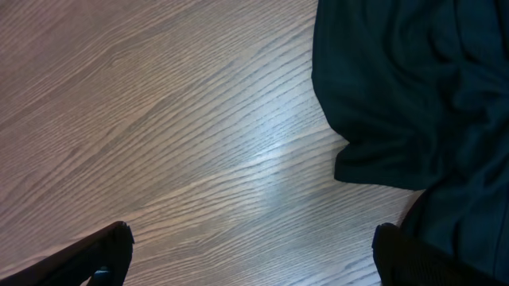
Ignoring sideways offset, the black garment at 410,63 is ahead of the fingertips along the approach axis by 207 millimetres.
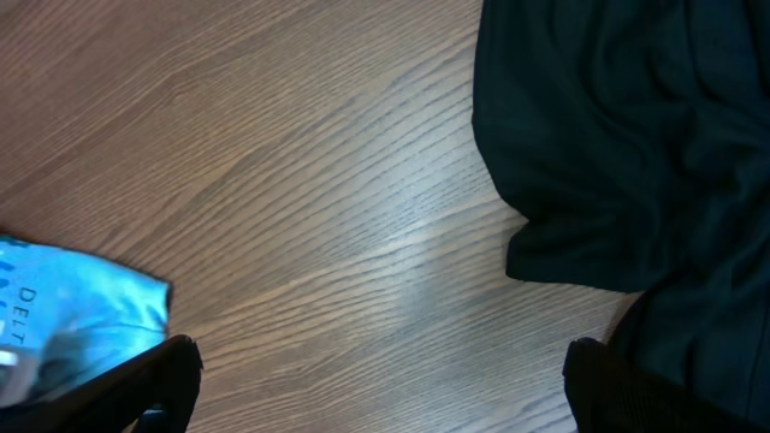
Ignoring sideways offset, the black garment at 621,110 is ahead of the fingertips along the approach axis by 203 millimetres.
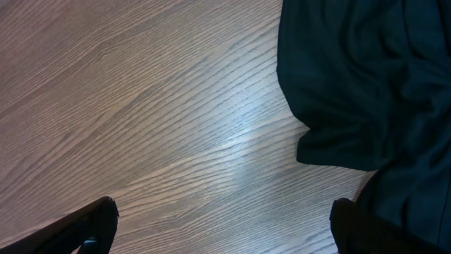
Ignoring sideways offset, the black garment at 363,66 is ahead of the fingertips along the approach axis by 201 millimetres.
